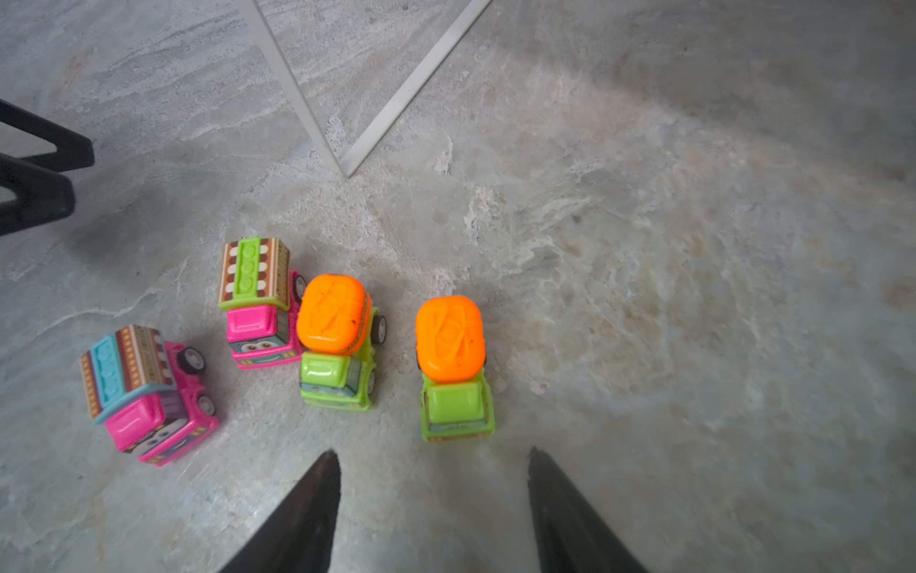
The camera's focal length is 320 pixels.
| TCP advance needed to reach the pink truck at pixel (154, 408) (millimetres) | 33 |
